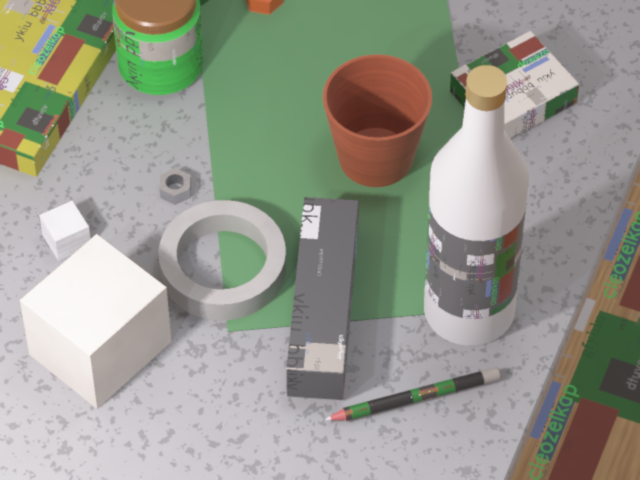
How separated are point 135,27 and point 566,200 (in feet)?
1.300

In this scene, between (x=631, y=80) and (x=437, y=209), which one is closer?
(x=437, y=209)

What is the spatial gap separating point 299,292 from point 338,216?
0.271 ft

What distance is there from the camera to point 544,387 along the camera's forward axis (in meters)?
2.177

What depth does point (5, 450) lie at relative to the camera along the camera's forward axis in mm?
2142

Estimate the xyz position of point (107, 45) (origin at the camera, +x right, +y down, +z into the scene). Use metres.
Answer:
(-0.187, -0.171, 2.353)

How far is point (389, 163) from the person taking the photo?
2253 mm

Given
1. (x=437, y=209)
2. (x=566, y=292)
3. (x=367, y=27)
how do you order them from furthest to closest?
(x=367, y=27)
(x=566, y=292)
(x=437, y=209)

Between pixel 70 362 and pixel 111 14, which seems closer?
pixel 70 362

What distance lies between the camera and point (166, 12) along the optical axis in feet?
7.464

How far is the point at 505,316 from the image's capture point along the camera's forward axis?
218.2 centimetres

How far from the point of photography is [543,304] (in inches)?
87.46

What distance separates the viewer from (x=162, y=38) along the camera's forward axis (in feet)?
7.486

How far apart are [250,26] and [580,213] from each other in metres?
0.351

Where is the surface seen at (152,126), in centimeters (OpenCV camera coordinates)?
(-14.6, -9.9, 233.0)

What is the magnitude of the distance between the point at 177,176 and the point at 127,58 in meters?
0.116

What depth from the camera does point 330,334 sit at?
7.068 feet
